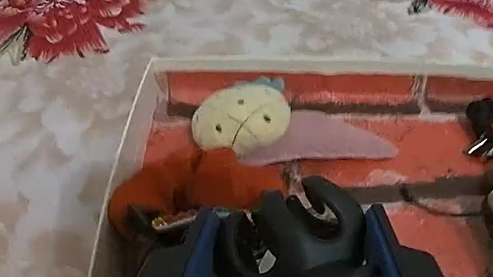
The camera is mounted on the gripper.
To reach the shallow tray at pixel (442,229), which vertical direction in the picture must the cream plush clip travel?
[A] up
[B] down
[B]
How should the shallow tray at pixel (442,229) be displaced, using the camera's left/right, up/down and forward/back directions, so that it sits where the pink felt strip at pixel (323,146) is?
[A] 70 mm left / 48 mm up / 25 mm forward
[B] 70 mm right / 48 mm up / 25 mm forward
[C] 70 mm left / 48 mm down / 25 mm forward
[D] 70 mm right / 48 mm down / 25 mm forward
[A]
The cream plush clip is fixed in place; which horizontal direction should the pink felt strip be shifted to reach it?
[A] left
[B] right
[A]
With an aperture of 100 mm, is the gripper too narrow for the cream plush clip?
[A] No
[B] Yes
[A]
